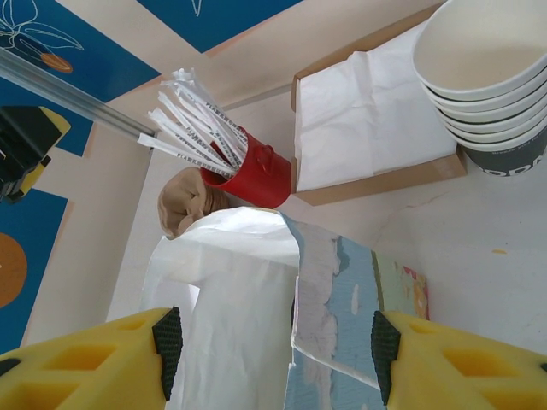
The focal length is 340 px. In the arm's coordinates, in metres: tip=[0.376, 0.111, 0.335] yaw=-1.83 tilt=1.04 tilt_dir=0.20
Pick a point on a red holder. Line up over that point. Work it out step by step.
Red holder: at (261, 183)
Going straight down, the gripper lands at: (470, 345)
Offset right in the image ≈ -0.217 m
Offset up in the image ≈ 0.219 m
Image right, in the arm's axes = (cos(yaw), sin(yaw)) = (cos(-1.83), sin(-1.83)) = (-0.256, -0.967)
Image up, in the arm's axes = (-sin(yaw), cos(yaw)) = (0.967, -0.256)
Move = offset right · image right + offset up · image up = -0.217 · (-0.256, -0.967) + 0.219 · (0.967, -0.256) = (0.267, 0.154) m
Goal = tip + move = (0.376, 0.111) + (0.267, 0.154) = (0.643, 0.265) m
Distance to move = √(0.267² + 0.154²) = 0.308 m
Lined up already (within 0.02 m)? 0.308 ≥ 0.02, so no
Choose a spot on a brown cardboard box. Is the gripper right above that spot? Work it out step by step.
Brown cardboard box: at (449, 166)
Going straight down, the gripper lands at: (470, 345)
Offset right in the image ≈ 0.021 m, after correcting for the viewing angle (in raw pixels, the point is left of the landing spot)
Offset up in the image ≈ 0.179 m
Image right, in the arm's axes = (cos(yaw), sin(yaw)) = (cos(-1.83), sin(-1.83)) = (-0.256, -0.967)
Image up, in the arm's axes = (-sin(yaw), cos(yaw)) = (0.967, -0.256)
Move = offset right · image right + offset up · image up = 0.021 · (-0.256, -0.967) + 0.179 · (0.967, -0.256) = (0.168, -0.066) m
Goal = tip + move = (0.376, 0.111) + (0.168, -0.066) = (0.544, 0.045) m
Distance to move = √(0.168² + (-0.066)²) = 0.180 m
Lined up (within 0.02 m)? 0.180 ≥ 0.02, so no
